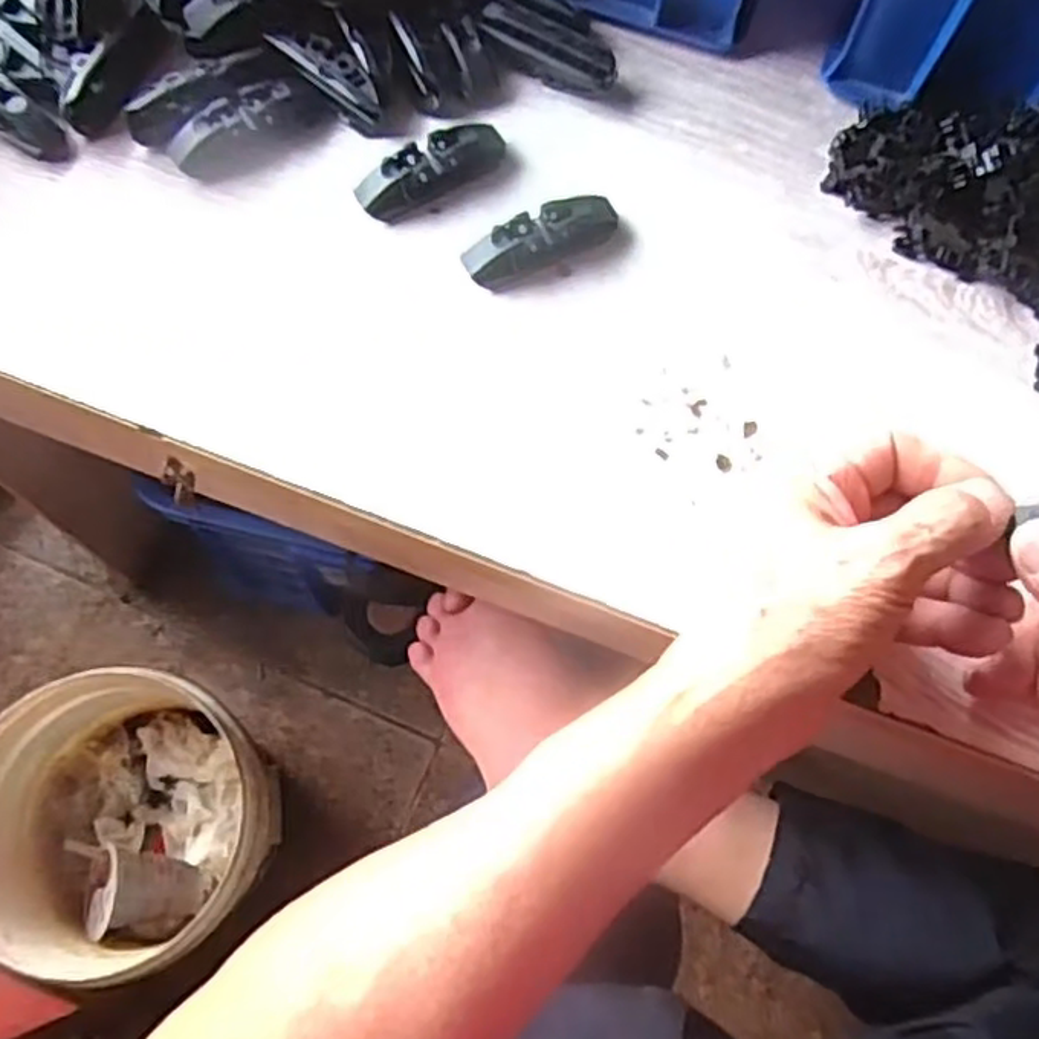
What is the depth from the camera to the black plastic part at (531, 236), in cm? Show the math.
Edge pixels: (465, 270), (613, 207)
Actual size across the view ≈ 7.1 cm
Apparent size = √((613 − 465)² + (270 − 207)²) = 161 px
Focal length ≈ 920 px
Depth = focal length × actual size / apparent size = 920 × 7.1 / 161 = 40.6 cm
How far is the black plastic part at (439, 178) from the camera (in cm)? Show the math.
Edge pixels: (359, 204), (498, 133)
Actual size across the view ≈ 7.0 cm
Apparent size = √((498 − 359)² + (204 − 133)²) = 156 px
Depth = focal length × actual size / apparent size = 920 × 7.0 / 156 = 41.3 cm
